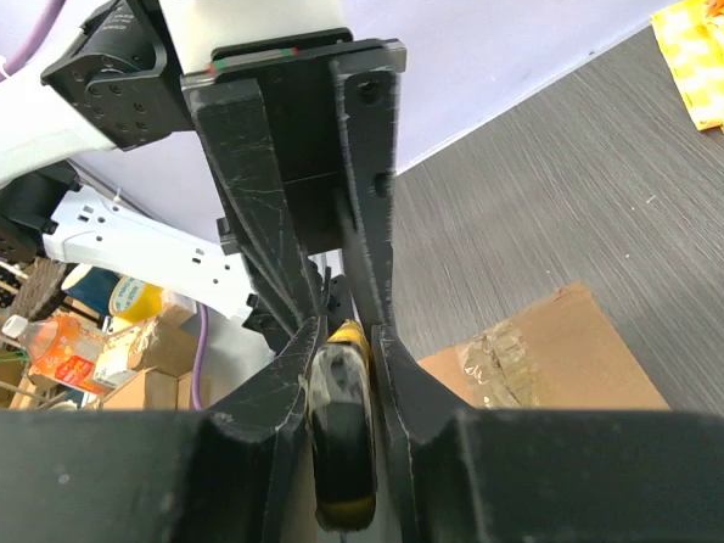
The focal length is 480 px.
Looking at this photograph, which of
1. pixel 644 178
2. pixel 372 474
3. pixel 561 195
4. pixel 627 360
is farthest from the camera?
pixel 561 195

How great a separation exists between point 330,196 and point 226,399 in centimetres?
13.3

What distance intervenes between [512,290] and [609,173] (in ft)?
0.537

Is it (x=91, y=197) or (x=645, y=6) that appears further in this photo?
(x=645, y=6)

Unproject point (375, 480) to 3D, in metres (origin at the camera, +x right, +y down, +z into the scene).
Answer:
(0.002, 0.039, 0.088)

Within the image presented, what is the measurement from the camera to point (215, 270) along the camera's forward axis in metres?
0.461

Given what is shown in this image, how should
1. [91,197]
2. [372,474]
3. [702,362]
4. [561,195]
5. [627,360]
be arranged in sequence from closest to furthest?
[372,474] < [627,360] < [702,362] < [91,197] < [561,195]

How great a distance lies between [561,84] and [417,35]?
19.8 centimetres

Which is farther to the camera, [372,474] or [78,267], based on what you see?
[78,267]

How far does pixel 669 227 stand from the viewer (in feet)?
1.447

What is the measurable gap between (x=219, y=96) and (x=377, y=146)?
55 mm

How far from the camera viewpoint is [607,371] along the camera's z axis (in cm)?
30.6

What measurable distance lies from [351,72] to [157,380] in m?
0.589

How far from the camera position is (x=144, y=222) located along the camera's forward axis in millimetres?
450

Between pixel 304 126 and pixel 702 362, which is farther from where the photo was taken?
pixel 702 362

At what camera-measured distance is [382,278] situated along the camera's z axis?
181 millimetres

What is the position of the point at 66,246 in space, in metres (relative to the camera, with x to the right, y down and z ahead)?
(-0.262, -0.022, 0.417)

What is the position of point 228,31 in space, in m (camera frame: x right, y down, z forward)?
(-0.044, -0.079, 0.156)

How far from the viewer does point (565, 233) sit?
499mm

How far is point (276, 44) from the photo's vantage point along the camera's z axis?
0.160m

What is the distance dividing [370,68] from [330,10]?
27 millimetres

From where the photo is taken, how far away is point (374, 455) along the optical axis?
3.54 inches

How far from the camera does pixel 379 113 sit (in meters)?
0.164
